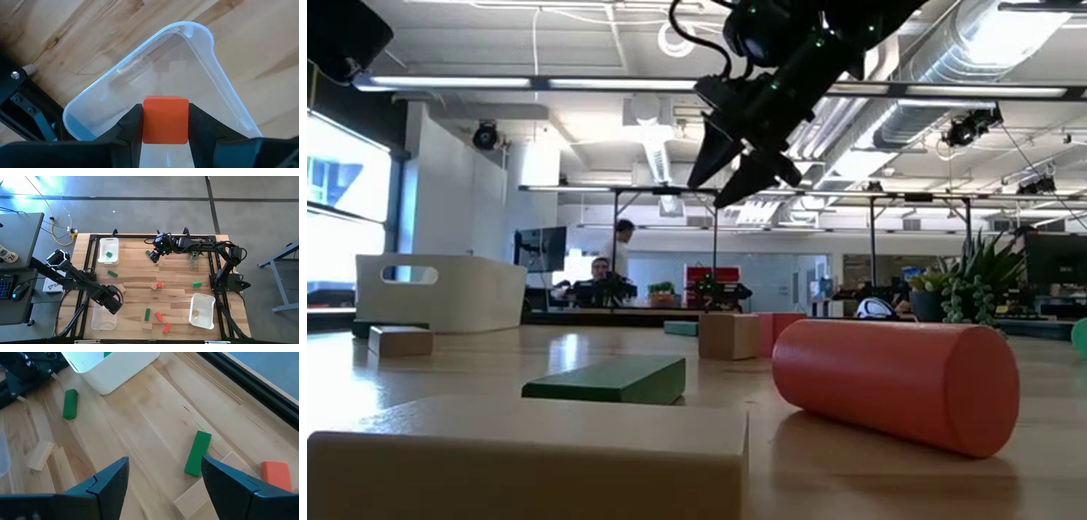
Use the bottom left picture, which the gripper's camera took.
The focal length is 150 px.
> With 0.2m more along my pointing direction, would I still be short of the green bar at (197, 453)? Write 1 for yes and 0 for no.
0
> The gripper must shift which way to line up with the green bar at (197, 453), left or right? Tell me briefly.
Right for the green bar at (197, 453).
